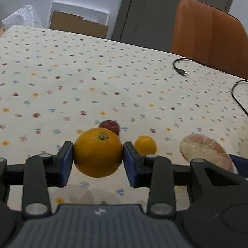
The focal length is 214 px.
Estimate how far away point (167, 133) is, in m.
0.265
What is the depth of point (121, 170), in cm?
20.2
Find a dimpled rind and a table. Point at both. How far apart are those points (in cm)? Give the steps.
Dimpled rind: pixel (98, 153), depth ≈ 13.4 cm
Table: pixel (44, 88), depth ≈ 28.4 cm
Difference across the image ≈ 8.8 cm
Depth difference = 28.4 - 13.4 = 15.0 cm
Distance = sqrt(difference across the image^2 + depth difference^2) = sqrt(8.8^2 + 15.0^2) = 17.4 cm
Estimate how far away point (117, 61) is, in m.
0.403
